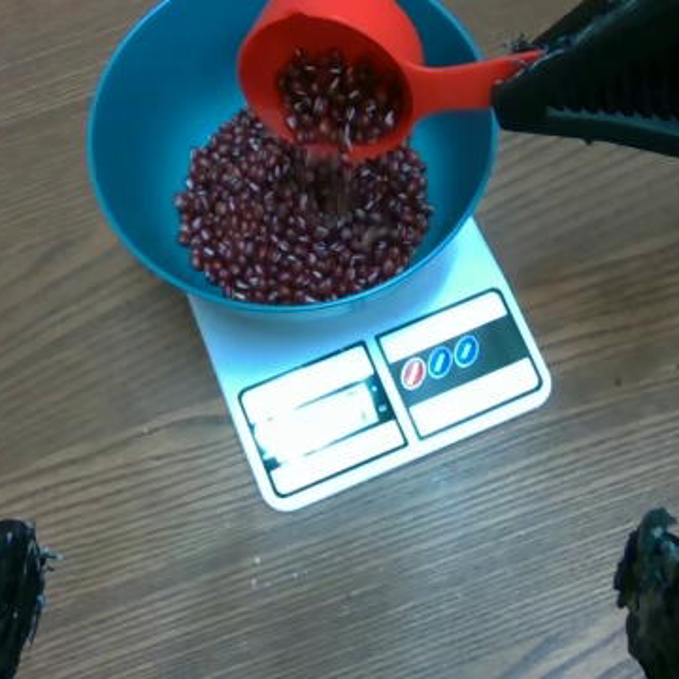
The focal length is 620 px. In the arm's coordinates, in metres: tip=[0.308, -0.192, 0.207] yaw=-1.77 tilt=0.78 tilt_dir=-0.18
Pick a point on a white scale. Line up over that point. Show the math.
White scale: pixel (364, 385)
Where the gripper would land: (347, 549)
Offset right in the picture ≈ 0.009 m
Offset up in the picture ≈ 0.076 m
Picture right, in the arm's axes = (cos(yaw), sin(yaw)) = (cos(-1.77), sin(-1.77)) = (-0.198, -0.980)
Picture up, in the arm's axes = (-sin(yaw), cos(yaw)) = (0.980, -0.198)
Move = offset right * picture right + offset up * picture up = 0.009 * (-0.198, -0.980) + 0.076 * (0.980, -0.198) = (0.073, -0.024) m
Target = tip + move = (0.308, -0.192) + (0.073, -0.024) = (0.381, -0.216) m
Length of the move = sqrt(0.073^2 + (-0.024)^2) = 0.077 m
Lined up before moving (within 0.02 m)? 0.077 >= 0.02, so no
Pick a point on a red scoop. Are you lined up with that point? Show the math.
Red scoop: pixel (364, 27)
Where the gripper would land: (347, 549)
Offset right in the picture ≈ 0.007 m
Offset up in the picture ≈ 0.151 m
Picture right, in the arm's axes = (cos(yaw), sin(yaw)) = (cos(-1.77), sin(-1.77)) = (-0.198, -0.980)
Picture up, in the arm's axes = (-sin(yaw), cos(yaw)) = (0.980, -0.198)
Move = offset right * picture right + offset up * picture up = 0.007 * (-0.198, -0.980) + 0.151 * (0.980, -0.198) = (0.147, -0.037) m
Target = tip + move = (0.308, -0.192) + (0.147, -0.037) = (0.455, -0.229) m
Length of the move = sqrt(0.147^2 + (-0.037)^2) = 0.152 m
Lined up (within 0.02 m)? 0.152 >= 0.02, so no
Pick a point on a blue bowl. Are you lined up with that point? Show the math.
Blue bowl: pixel (168, 95)
Where the gripper would land: (347, 549)
Offset right in the picture ≈ -0.084 m
Offset up in the picture ≈ 0.204 m
Picture right, in the arm's axes = (cos(yaw), sin(yaw)) = (cos(-1.77), sin(-1.77)) = (-0.198, -0.980)
Picture up, in the arm's axes = (-sin(yaw), cos(yaw)) = (0.980, -0.198)
Move = offset right * picture right + offset up * picture up = -0.084 * (-0.198, -0.980) + 0.204 * (0.980, -0.198) = (0.217, 0.042) m
Target = tip + move = (0.308, -0.192) + (0.217, 0.042) = (0.525, -0.150) m
Length of the move = sqrt(0.217^2 + 0.042^2) = 0.221 m
Lined up (within 0.02 m)? 0.221 >= 0.02, so no
